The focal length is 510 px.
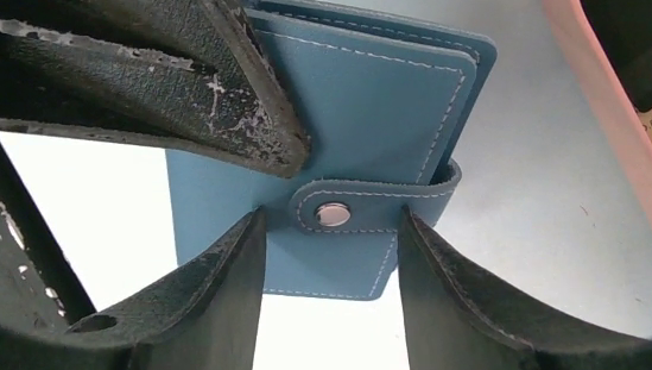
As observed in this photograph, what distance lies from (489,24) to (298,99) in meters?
0.113

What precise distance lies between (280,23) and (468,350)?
0.243 feet

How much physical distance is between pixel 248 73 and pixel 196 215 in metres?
0.062

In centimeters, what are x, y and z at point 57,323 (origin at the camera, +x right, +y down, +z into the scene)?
(-13.2, 6.8, 25.6)

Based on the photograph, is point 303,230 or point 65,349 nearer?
point 65,349

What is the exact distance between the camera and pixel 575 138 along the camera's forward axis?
0.673 feet

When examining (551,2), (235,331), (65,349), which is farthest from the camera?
(551,2)

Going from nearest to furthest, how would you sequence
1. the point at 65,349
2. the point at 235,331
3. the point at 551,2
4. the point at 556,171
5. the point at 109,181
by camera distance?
1. the point at 65,349
2. the point at 235,331
3. the point at 551,2
4. the point at 556,171
5. the point at 109,181

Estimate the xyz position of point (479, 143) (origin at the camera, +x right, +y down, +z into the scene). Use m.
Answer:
(0.063, -0.017, 0.210)

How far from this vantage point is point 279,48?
11.1 cm

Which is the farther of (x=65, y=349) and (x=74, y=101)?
(x=74, y=101)

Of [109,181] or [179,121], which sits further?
[109,181]

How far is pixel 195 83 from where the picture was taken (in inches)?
4.33

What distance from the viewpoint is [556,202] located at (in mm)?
213

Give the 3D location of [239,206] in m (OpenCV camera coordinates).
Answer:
(-0.025, 0.006, 0.148)

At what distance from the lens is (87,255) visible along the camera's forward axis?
0.247m

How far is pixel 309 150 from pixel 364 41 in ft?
0.100

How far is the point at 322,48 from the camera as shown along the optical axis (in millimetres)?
111

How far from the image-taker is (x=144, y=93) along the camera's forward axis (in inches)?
4.38

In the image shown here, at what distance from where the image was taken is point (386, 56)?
0.365ft

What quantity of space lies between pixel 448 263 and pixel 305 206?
5.0 centimetres

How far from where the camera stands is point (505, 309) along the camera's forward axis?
8.1cm

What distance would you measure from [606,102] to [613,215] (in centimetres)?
6.1
